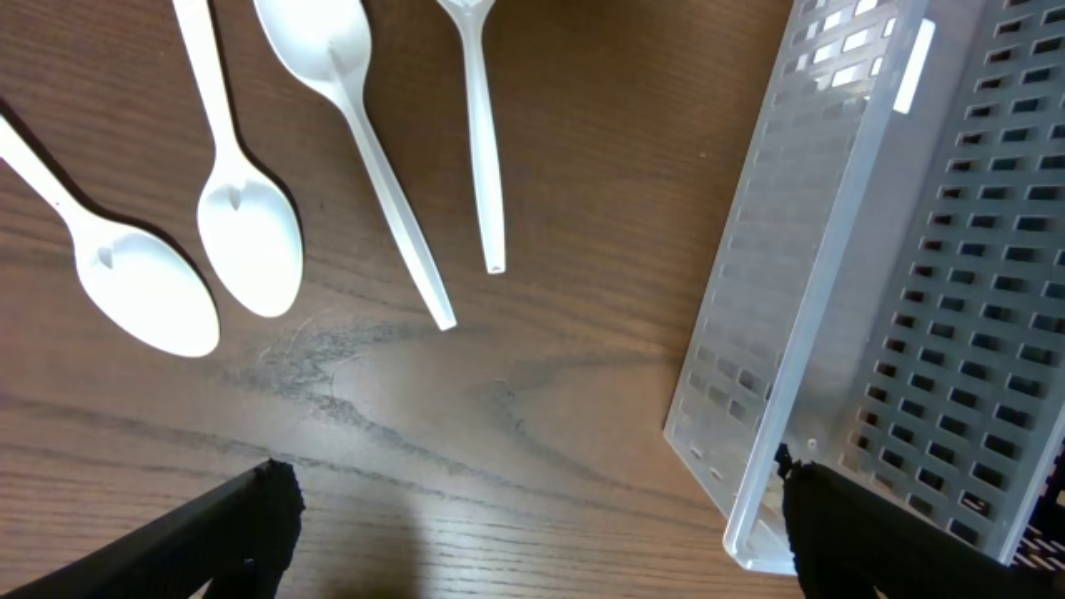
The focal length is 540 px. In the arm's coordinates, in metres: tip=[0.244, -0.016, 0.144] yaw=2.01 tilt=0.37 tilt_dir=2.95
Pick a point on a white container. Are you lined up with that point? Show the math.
White container: at (874, 351)
Where the gripper would land: (456, 318)
Offset right in the image ≈ 0.222 m
Offset up in the image ≈ -0.023 m
Image right, in the arm's axes = (cos(yaw), sin(yaw)) = (cos(2.01), sin(2.01)) = (-0.425, 0.905)
Image up, in the arm's axes = (-sin(yaw), cos(yaw)) = (-0.905, -0.425)
Move = offset right × image right + offset up × image up = 0.222 × (-0.425, 0.905) + (-0.023) × (-0.905, -0.425) = (-0.074, 0.211) m
Target = tip + move = (0.244, -0.016) + (-0.074, 0.211) = (0.170, 0.195) m
Length of the move = √((-0.074)² + 0.211²) = 0.224 m
Lined up (within 0.02 m)? 0.224 ≥ 0.02, so no
